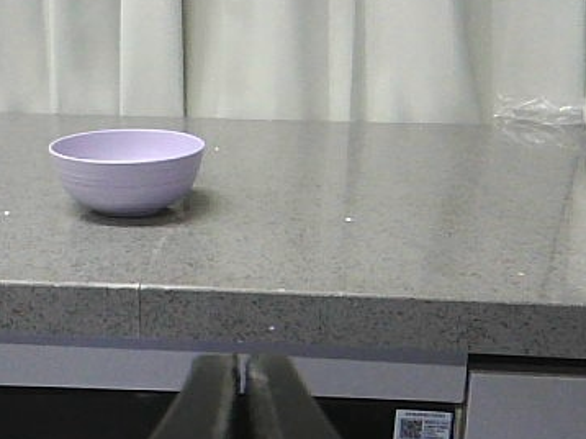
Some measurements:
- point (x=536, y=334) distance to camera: 55.0 centimeters
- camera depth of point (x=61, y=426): 59.8 centimeters
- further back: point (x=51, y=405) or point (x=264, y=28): Point (x=264, y=28)
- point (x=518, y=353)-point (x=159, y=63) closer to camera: Point (x=518, y=353)
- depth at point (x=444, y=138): 105.9 centimeters
